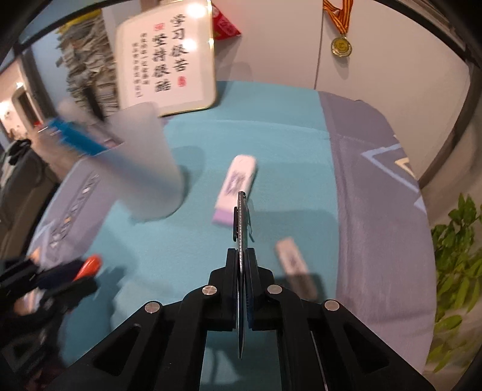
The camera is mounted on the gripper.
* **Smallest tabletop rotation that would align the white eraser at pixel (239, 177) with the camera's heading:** 21°
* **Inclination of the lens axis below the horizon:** 54°
